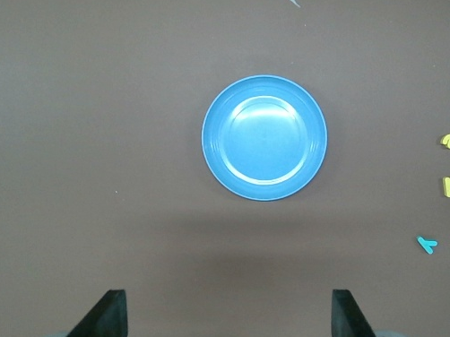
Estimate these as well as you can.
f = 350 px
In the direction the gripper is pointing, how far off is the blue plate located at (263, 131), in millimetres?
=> about 406 mm
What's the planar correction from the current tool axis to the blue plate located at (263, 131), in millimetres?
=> 29 mm right and 83 mm up
